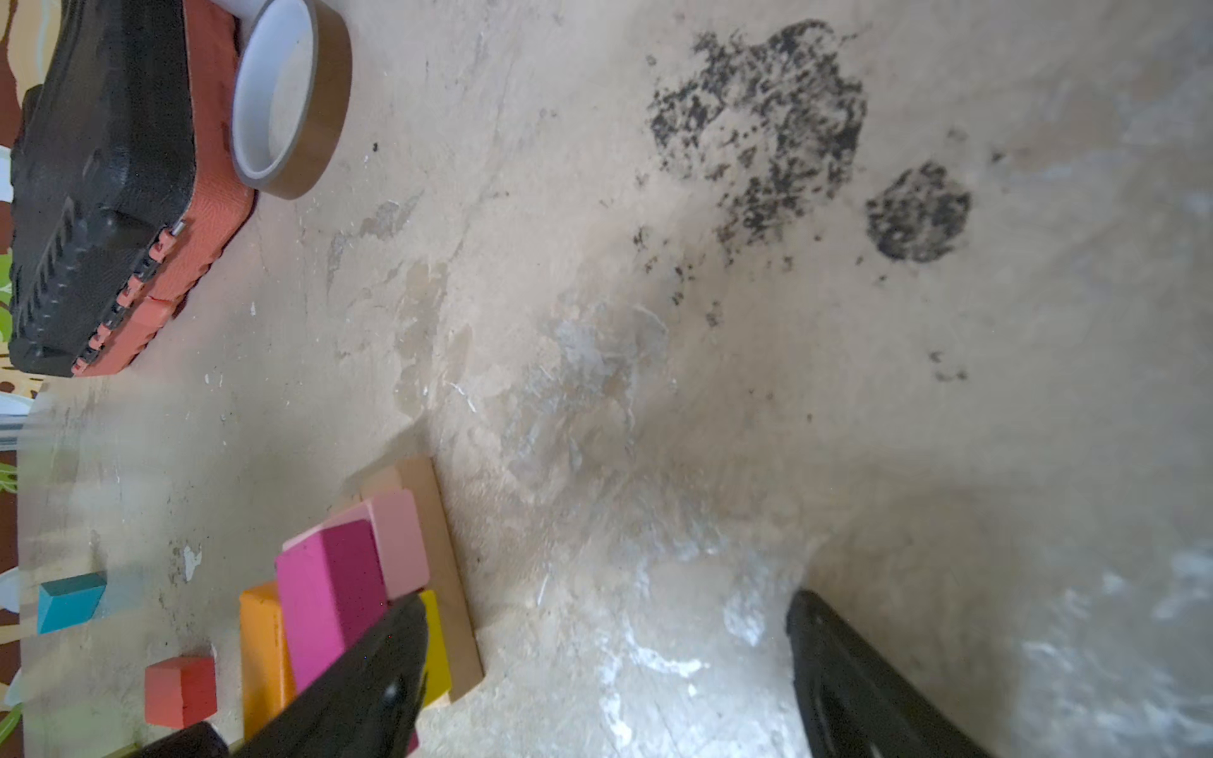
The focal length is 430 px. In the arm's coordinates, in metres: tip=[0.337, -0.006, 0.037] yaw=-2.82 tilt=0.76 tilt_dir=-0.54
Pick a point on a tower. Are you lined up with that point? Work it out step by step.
Tower: pixel (368, 591)
Where the gripper would land if lowered vertically: (650, 581)
Gap right in the image ≈ -0.076 m
Gap up in the image ≈ -0.005 m
Image right, in the arm's axes = (cos(yaw), sin(yaw)) = (cos(-2.82), sin(-2.82)) = (-0.949, -0.316)
Image up, in the arm's axes = (-sin(yaw), cos(yaw)) = (0.316, -0.949)
Move = gap right * image right + gap up * image up = -0.076 * (-0.949, -0.316) + (-0.005) * (0.316, -0.949) = (0.071, 0.029) m
New position = tip + move = (0.337, -0.006) + (0.071, 0.029) = (0.408, 0.023) m
Length of the move = sqrt(0.071^2 + 0.029^2) = 0.077 m
Lined up (within 0.02 m)? 0.077 >= 0.02, so no
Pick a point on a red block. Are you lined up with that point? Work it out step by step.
Red block: pixel (181, 693)
Where the gripper would land if lowered vertically: (650, 581)
Gap right in the image ≈ -0.281 m
Gap up in the image ≈ -0.103 m
Image right, in the arm's axes = (cos(yaw), sin(yaw)) = (cos(-2.82), sin(-2.82)) = (-0.949, -0.316)
Image up, in the arm's axes = (-sin(yaw), cos(yaw)) = (0.316, -0.949)
Move = gap right * image right + gap up * image up = -0.281 * (-0.949, -0.316) + (-0.103) * (0.316, -0.949) = (0.234, 0.187) m
New position = tip + move = (0.337, -0.006) + (0.234, 0.187) = (0.571, 0.181) m
Length of the move = sqrt(0.234^2 + 0.187^2) = 0.300 m
Lined up (within 0.02 m)? 0.300 >= 0.02, so no
